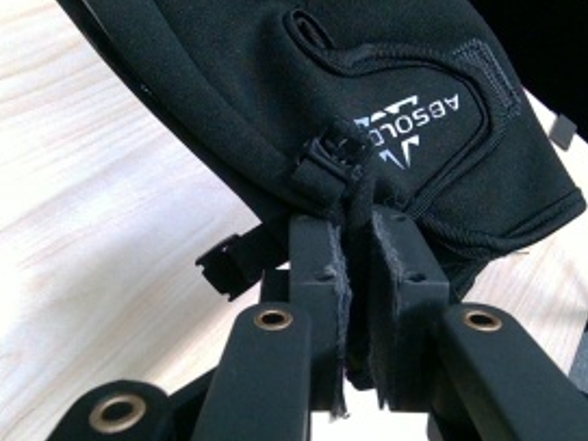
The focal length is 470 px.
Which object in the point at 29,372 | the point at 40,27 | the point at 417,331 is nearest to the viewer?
the point at 417,331

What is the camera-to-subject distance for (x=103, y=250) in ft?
0.769

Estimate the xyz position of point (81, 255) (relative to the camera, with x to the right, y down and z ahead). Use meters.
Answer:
(-0.103, 0.017, 0.230)

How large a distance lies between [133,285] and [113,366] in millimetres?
39

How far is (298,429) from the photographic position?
50 mm

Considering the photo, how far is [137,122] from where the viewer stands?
10.89 inches

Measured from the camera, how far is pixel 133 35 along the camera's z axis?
7.9cm

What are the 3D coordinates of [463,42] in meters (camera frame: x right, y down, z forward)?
(0.047, -0.049, 0.128)

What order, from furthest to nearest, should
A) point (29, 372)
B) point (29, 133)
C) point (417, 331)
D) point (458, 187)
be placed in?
1. point (29, 133)
2. point (29, 372)
3. point (458, 187)
4. point (417, 331)

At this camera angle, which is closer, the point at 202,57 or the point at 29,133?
the point at 202,57

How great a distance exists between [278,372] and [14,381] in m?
0.185

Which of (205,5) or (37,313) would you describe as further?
(37,313)

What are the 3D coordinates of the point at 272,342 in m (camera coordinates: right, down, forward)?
(-0.003, 0.016, 0.063)

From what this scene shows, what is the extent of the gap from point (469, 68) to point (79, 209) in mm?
197

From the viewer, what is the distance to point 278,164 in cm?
8.7

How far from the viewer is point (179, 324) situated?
23.0 centimetres

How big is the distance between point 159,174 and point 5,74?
0.332 feet

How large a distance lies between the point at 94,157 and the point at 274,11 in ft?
0.643

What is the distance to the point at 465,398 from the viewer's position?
0.062m

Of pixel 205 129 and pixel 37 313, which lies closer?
pixel 205 129

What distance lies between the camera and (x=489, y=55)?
0.442 feet

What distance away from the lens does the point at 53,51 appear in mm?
280

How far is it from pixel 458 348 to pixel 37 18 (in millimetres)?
319
